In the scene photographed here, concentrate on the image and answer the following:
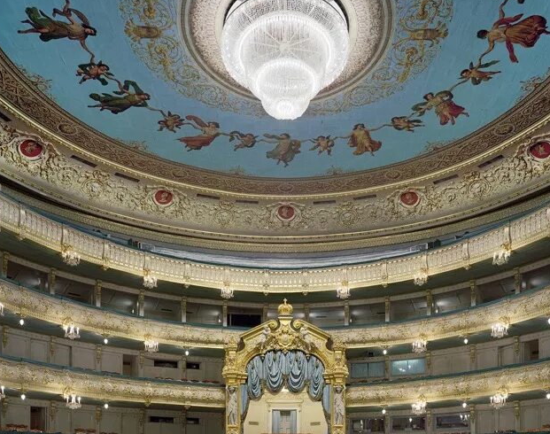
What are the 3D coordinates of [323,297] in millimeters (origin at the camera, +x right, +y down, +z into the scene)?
(2578, 4241, 37700)

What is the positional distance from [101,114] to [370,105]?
1080 centimetres

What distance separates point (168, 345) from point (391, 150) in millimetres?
14151

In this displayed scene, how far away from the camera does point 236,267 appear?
35.5 metres

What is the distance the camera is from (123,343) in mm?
34896

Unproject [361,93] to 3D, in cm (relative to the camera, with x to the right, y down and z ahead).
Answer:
(340, -483, 2798)

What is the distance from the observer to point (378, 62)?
2602 cm

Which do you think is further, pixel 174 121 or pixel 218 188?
pixel 218 188

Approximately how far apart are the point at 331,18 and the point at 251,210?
16.0m

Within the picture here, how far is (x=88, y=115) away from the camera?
28.7 metres

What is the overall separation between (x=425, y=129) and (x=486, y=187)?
188 inches

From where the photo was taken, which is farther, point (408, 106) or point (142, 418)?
point (142, 418)

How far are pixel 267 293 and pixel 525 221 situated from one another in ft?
43.8

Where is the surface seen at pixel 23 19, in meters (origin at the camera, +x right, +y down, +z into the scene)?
(-8.00, -6.29, 22.93)

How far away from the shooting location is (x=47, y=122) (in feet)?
94.0

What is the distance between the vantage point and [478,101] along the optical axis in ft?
91.3

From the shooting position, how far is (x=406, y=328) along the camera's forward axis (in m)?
34.2

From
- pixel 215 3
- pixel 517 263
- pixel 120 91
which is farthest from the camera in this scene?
pixel 517 263

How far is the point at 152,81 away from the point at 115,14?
13.0ft

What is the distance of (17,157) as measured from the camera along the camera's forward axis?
29762 mm

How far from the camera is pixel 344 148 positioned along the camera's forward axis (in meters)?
32.2

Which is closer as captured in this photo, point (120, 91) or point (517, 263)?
point (120, 91)

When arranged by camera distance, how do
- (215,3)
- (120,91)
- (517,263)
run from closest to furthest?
(215,3), (120,91), (517,263)
